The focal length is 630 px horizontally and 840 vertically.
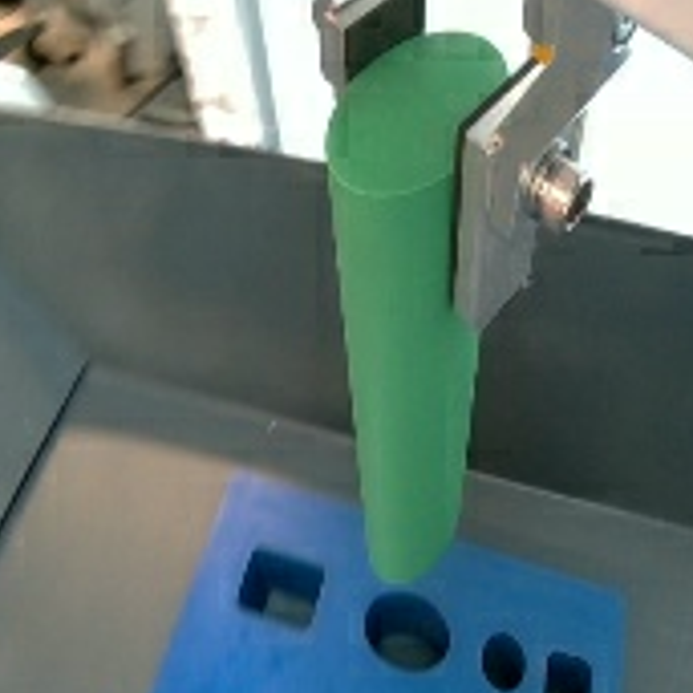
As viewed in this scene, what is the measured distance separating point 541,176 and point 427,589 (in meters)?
0.258

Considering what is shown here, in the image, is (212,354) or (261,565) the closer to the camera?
(261,565)

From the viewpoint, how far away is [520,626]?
32.5 centimetres

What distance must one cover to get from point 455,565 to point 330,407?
0.439 ft

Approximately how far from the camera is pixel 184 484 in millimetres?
442

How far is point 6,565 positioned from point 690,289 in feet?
1.431

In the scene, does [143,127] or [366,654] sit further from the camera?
[143,127]

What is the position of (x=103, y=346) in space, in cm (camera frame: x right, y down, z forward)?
(-17.8, 0.0, 48.3)

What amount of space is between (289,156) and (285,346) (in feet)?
0.337

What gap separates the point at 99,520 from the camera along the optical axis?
0.435 meters

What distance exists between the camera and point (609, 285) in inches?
13.29

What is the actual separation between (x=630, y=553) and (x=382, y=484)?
0.878 feet

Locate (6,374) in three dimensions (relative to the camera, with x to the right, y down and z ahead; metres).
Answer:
(-0.237, 0.015, 0.461)

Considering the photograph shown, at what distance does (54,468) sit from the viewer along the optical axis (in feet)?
1.505

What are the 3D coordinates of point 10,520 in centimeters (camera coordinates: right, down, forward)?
(-22.5, 8.8, 44.2)

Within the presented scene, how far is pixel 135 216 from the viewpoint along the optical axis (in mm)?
420

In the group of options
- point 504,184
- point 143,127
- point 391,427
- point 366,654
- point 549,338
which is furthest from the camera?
point 143,127

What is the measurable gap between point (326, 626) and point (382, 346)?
221 mm

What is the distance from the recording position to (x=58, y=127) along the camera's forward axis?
1.322 ft

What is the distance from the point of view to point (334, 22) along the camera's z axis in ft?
0.416

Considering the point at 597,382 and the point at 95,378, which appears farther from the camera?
the point at 95,378

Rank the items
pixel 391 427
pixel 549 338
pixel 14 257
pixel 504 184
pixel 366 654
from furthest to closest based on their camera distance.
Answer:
pixel 14 257, pixel 549 338, pixel 366 654, pixel 391 427, pixel 504 184

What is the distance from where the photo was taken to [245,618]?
34.2 centimetres
